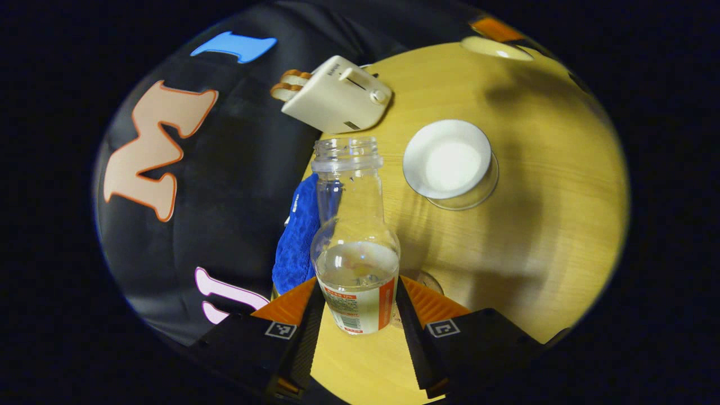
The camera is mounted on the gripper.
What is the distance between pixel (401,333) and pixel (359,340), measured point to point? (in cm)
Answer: 8.3 centimeters.
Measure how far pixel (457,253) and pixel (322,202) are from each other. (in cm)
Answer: 15.4 centimeters.
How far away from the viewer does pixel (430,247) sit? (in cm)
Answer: 18.9 centimeters.
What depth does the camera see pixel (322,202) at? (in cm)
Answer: 9.6 centimeters.
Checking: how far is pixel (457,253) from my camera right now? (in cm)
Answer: 16.5 centimeters.
